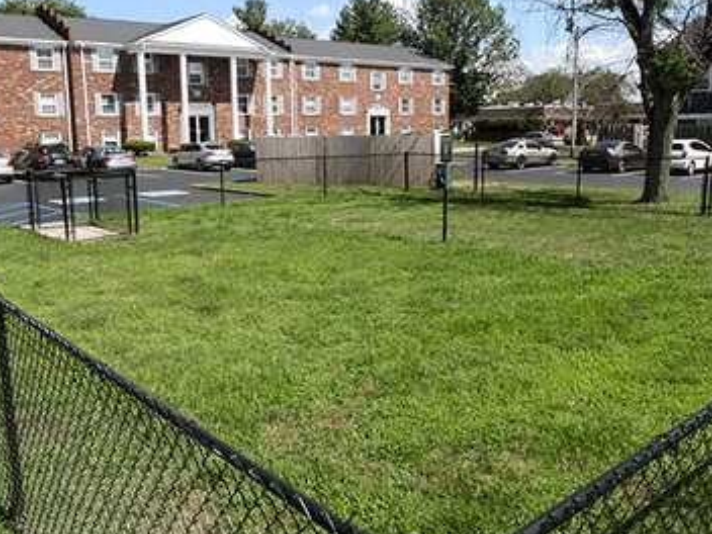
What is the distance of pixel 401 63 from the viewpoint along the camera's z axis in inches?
2067

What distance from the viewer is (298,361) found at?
20.2 ft

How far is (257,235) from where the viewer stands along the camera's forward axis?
13.2m

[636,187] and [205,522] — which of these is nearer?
[205,522]

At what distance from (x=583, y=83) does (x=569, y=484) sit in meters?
49.9

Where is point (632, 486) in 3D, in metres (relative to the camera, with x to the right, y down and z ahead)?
(1.51, 1.20, 3.90)

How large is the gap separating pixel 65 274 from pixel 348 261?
3755 millimetres

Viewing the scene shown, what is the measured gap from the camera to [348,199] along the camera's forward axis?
19.7 metres

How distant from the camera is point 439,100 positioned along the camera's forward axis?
2211 inches

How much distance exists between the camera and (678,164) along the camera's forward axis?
26.2 m

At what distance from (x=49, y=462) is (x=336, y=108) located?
4792 cm

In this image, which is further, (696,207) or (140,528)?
(696,207)

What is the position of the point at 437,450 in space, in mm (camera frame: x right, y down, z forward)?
(500, 1096, 4408)

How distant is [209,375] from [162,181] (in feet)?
77.9

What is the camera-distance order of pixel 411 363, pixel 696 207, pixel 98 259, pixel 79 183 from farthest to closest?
pixel 79 183 → pixel 696 207 → pixel 98 259 → pixel 411 363

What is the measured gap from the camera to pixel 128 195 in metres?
13.9

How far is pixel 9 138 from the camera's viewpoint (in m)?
39.8

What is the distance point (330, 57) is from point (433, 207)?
3464 centimetres

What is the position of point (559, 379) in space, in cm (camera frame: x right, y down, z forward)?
(155, 85, 544)

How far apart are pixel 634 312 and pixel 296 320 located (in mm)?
3413

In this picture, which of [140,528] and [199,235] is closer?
[140,528]

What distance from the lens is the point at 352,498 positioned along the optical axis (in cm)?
390

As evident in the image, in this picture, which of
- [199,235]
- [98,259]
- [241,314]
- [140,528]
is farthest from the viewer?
[199,235]
